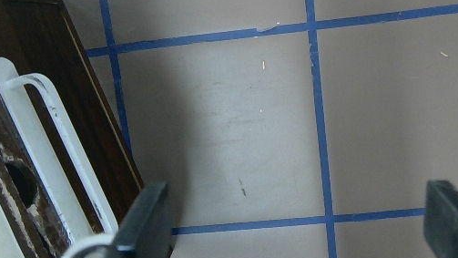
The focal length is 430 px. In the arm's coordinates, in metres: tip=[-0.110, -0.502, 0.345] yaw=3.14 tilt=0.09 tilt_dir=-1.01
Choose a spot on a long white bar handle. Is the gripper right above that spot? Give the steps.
Long white bar handle: at (10, 84)
Where the gripper would land: (296, 82)
Error right in the picture: about -0.229 m
Error up in the picture: about 0.021 m
Picture right, in the arm's axes = (cos(yaw), sin(yaw)) = (cos(3.14), sin(3.14)) = (-1.000, 0.002)
Picture up, in the arm's axes = (-sin(yaw), cos(yaw)) = (-0.002, -1.000)
Move = error right * picture right + error up * picture up = -0.229 * (-1.000, 0.002) + 0.021 * (-0.002, -1.000) = (0.229, -0.021) m
Goal = tip + move = (-0.110, -0.502) + (0.229, -0.021) = (0.119, -0.523) m
Length of the move = sqrt(0.229^2 + (-0.021)^2) = 0.230 m
Lined up (within 0.02 m)? 0.230 >= 0.02, so no
